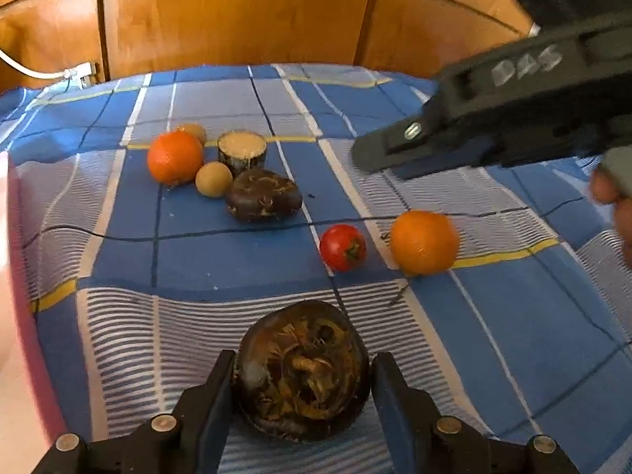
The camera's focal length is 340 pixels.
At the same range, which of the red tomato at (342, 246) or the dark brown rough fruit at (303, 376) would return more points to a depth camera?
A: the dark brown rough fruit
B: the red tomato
A

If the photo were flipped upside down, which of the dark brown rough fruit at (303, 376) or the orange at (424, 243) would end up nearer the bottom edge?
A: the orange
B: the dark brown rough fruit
A

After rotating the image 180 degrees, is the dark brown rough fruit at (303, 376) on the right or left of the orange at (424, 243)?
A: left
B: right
B

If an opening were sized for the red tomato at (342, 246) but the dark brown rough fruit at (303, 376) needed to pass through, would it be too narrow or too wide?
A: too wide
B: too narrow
B

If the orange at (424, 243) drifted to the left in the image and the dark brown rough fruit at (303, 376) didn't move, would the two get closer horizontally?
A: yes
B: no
A

